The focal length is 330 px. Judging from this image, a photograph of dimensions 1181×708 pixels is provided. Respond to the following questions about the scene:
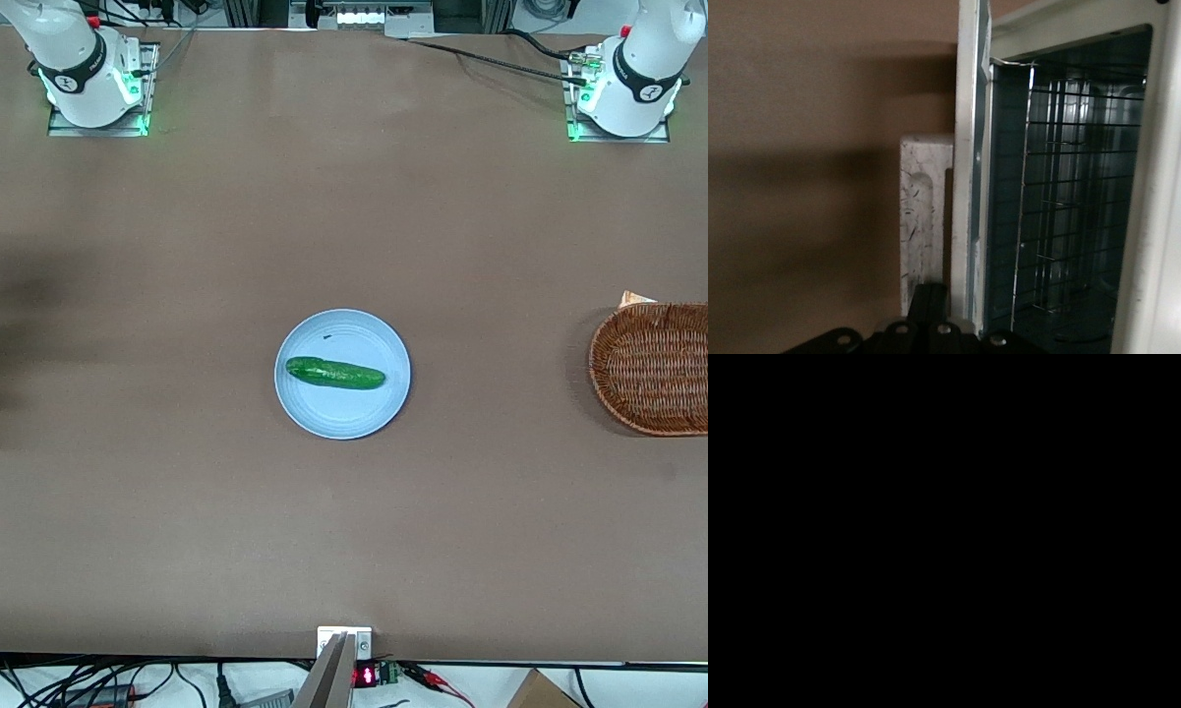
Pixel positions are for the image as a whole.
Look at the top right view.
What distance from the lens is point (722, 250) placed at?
0.25 metres

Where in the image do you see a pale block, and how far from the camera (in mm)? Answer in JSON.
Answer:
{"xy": [923, 227], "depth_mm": 155}

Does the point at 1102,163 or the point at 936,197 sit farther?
the point at 1102,163

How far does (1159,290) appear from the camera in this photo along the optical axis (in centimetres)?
15.7

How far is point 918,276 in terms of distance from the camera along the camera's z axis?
15.6 cm

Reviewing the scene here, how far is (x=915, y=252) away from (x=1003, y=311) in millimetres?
223

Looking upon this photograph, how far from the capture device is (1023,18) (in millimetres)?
214

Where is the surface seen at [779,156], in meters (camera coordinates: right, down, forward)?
(-0.127, -0.016, 0.258)

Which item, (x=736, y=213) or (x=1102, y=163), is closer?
(x=736, y=213)

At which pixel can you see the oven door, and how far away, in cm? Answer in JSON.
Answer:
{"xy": [970, 151], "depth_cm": 12.7}

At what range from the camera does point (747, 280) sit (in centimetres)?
26.2

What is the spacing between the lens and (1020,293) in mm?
339

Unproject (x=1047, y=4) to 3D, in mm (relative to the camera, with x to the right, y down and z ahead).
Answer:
(60, -101, 191)

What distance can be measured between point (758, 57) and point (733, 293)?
181 millimetres

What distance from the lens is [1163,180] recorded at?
0.475ft

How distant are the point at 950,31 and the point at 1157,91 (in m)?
0.21

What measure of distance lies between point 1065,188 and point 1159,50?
0.22 meters

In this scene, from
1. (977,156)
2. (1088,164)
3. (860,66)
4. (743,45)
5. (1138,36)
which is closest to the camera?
(977,156)

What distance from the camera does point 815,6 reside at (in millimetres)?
254
